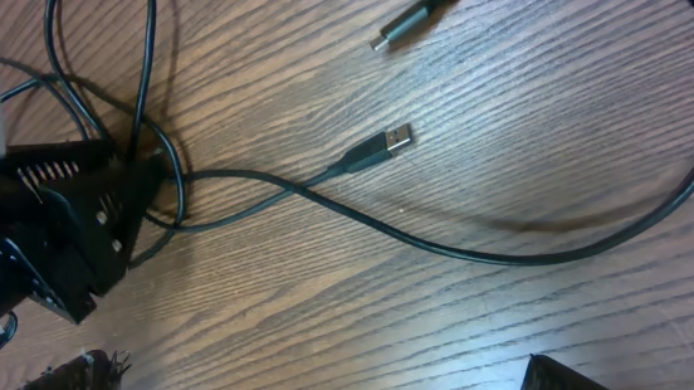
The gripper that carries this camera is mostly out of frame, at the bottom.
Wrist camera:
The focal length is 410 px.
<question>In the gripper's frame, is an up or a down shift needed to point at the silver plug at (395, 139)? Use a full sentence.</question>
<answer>In gripper coordinates, pointing straight at the silver plug at (395, 139) requires the gripper to move up.</answer>
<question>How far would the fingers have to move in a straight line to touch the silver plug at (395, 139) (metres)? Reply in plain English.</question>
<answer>Straight-line range from the fingertips to the silver plug at (395, 139): 0.150 m.</answer>
